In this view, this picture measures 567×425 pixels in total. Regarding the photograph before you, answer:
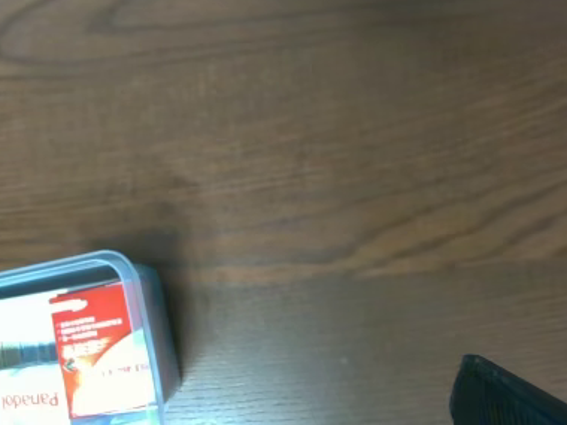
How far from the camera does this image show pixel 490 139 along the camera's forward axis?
15.29 inches

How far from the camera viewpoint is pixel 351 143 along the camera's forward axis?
0.393m

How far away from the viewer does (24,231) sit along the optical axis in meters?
0.397

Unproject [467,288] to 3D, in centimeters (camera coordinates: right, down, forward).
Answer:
(13.4, 5.6, 38.0)

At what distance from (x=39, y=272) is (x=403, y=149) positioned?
293 mm

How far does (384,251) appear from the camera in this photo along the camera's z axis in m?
0.385

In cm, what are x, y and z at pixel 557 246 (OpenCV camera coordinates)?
(19.5, 2.5, 38.0)

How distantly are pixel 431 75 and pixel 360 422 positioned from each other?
271 mm

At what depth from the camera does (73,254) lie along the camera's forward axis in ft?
1.293

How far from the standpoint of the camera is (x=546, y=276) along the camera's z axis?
37.9cm

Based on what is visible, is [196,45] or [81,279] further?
[196,45]

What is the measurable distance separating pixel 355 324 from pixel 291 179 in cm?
12.2

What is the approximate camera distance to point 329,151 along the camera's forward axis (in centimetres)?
39.3

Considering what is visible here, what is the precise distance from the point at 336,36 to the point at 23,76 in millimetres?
277

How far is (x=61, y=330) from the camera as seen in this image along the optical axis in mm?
324

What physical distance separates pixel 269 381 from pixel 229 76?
0.814 feet

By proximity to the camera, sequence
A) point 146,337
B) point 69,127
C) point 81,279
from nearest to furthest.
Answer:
1. point 146,337
2. point 81,279
3. point 69,127

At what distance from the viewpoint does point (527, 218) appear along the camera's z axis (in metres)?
0.383

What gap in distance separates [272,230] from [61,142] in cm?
20.0

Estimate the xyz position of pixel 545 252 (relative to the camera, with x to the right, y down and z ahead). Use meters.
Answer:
(0.187, 0.029, 0.380)

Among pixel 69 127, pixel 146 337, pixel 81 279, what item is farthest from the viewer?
pixel 69 127

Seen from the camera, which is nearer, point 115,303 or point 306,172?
point 115,303

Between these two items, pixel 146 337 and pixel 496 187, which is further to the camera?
pixel 496 187
